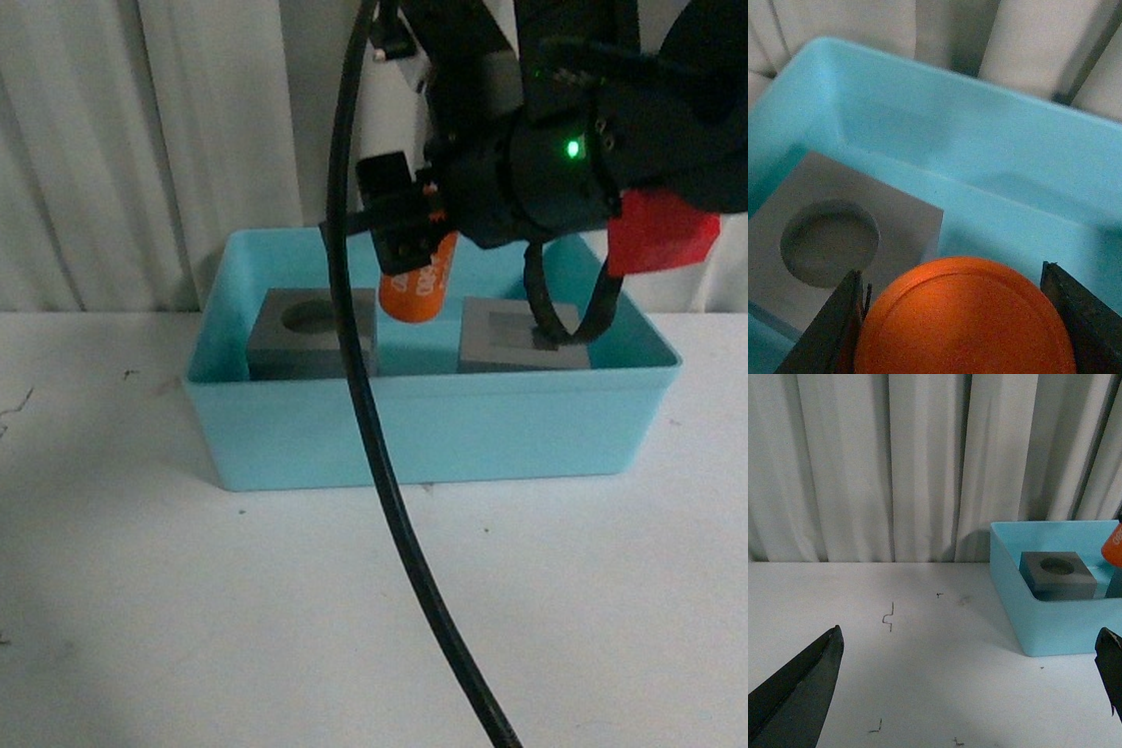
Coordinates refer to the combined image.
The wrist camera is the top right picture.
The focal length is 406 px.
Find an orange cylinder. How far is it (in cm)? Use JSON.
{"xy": [965, 349], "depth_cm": 8.1}
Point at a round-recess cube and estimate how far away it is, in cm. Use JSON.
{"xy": [826, 246], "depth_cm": 21.6}
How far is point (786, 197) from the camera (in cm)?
22.5
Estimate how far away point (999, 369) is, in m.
0.08
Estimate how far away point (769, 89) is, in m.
0.25
